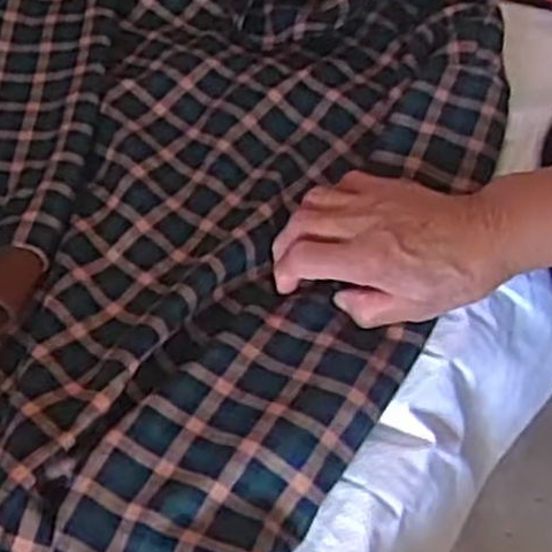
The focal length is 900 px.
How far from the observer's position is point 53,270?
59.5 centimetres

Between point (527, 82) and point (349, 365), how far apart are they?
10.41 inches

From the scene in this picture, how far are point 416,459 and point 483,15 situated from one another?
1.089 feet

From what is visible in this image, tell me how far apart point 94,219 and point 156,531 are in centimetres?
24.3

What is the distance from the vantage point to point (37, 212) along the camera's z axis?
0.604 metres

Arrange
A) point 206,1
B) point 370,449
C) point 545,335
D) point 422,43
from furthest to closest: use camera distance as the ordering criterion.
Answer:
1. point 206,1
2. point 422,43
3. point 545,335
4. point 370,449

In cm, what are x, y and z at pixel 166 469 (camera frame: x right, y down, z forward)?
(-5.9, 10.3, 48.5)

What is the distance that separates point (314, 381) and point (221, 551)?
0.112m

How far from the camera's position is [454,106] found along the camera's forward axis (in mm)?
615

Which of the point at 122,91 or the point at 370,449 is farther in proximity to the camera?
the point at 122,91

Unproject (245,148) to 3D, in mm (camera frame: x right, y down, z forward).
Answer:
(-22, -93, 647)

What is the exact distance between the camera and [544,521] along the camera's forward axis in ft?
2.903

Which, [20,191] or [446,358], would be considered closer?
[446,358]

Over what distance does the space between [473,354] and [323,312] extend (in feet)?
0.309

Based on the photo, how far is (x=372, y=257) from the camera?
534mm

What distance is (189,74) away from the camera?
2.250ft

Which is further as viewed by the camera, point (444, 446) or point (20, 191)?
point (20, 191)

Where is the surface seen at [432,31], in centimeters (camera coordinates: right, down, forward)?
(11.6, -18.1, 66.1)

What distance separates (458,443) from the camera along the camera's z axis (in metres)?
0.548

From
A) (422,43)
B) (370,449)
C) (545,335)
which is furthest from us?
(422,43)

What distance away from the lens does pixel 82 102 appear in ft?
2.198

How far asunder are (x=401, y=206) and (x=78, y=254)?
0.218m

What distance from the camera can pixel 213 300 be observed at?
0.580 meters
